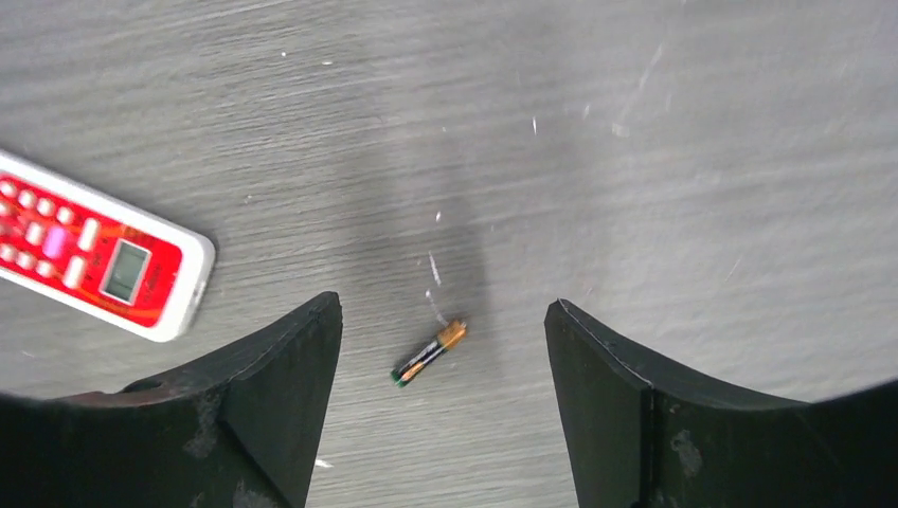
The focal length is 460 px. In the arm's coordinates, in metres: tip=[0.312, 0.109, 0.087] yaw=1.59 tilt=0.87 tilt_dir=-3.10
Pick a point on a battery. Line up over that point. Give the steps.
Battery: at (447, 339)
Where the gripper would land: (449, 288)
Gap right in the image ≈ 0.000 m
Gap up in the image ≈ -0.025 m
Image right, in the arm's axes = (cos(yaw), sin(yaw)) = (cos(1.59), sin(1.59)) = (-0.019, 1.000)
Image up, in the arm's axes = (-sin(yaw), cos(yaw)) = (-1.000, -0.019)
Move = gap right × image right + gap up × image up = 0.000 × (-0.019, 1.000) + (-0.025) × (-1.000, -0.019) = (0.025, 0.000) m
Target = tip + move = (0.312, 0.109) + (0.025, 0.000) = (0.337, 0.109) m
Length of the move = √(0.025² + 0.000²) = 0.025 m
Lined up to begin with (within 0.02 m)? 0.025 ≥ 0.02, so no
